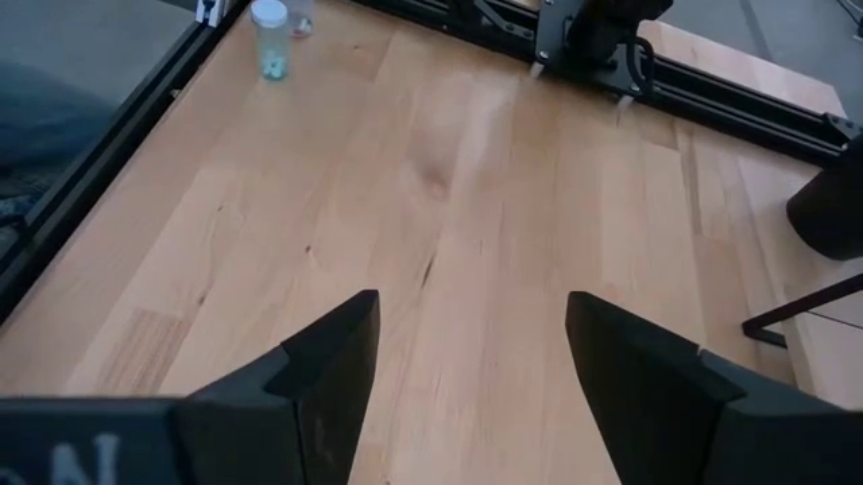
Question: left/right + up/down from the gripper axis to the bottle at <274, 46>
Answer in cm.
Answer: left by 14.2 centimeters, up by 7.9 centimeters

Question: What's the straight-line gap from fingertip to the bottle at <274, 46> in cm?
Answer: about 34.0 centimeters

